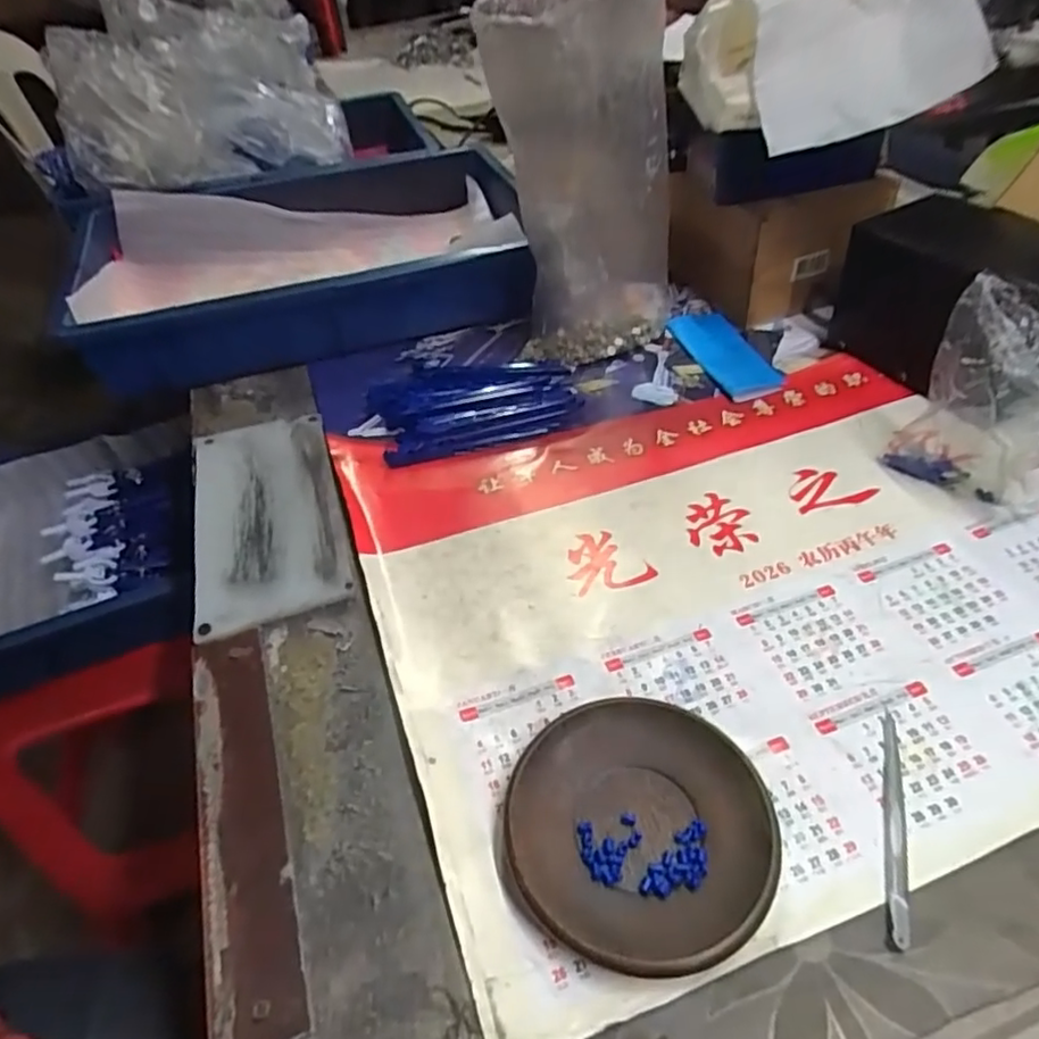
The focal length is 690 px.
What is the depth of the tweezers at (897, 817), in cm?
30.7
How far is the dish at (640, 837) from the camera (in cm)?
30.5
